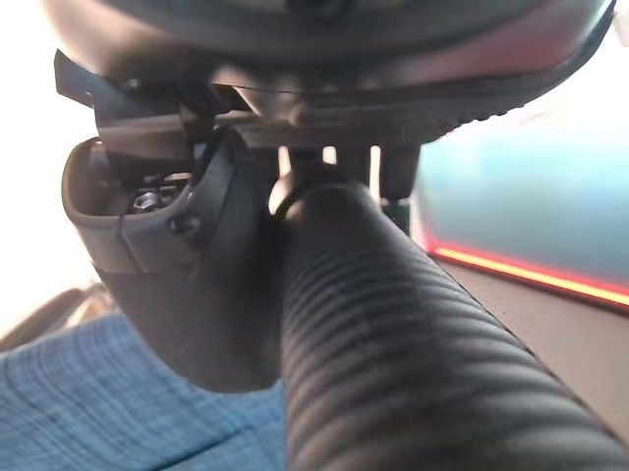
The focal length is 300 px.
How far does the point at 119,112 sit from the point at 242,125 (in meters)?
0.024

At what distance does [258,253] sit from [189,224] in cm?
1.9

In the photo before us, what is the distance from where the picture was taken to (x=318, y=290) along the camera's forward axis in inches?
2.40

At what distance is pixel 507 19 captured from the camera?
1.69 inches

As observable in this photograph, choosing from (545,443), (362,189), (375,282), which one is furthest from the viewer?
(362,189)

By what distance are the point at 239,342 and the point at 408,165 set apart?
82 mm

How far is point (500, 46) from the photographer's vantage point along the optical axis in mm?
46

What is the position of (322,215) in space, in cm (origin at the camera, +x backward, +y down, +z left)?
(-8.2, -0.8, -0.2)

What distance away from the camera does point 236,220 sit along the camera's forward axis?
6.5 centimetres

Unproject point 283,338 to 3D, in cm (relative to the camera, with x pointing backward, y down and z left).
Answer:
(-6.3, 2.0, 0.7)

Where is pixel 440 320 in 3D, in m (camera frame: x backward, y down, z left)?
(-0.049, 0.013, -0.021)

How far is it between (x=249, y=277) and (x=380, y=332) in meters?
0.035

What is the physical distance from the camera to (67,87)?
56mm

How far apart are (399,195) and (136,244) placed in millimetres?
91

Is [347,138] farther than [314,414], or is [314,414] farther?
[347,138]

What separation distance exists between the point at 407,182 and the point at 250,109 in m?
0.069

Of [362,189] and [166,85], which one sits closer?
[166,85]

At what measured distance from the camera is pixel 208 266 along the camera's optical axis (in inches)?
2.47

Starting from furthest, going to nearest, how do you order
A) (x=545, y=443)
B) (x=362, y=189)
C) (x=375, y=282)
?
(x=362, y=189)
(x=375, y=282)
(x=545, y=443)

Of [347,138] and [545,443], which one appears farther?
[347,138]

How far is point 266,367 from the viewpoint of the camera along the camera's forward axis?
0.269 feet

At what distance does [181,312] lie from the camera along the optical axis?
0.067m

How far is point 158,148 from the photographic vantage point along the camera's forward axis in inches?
2.27
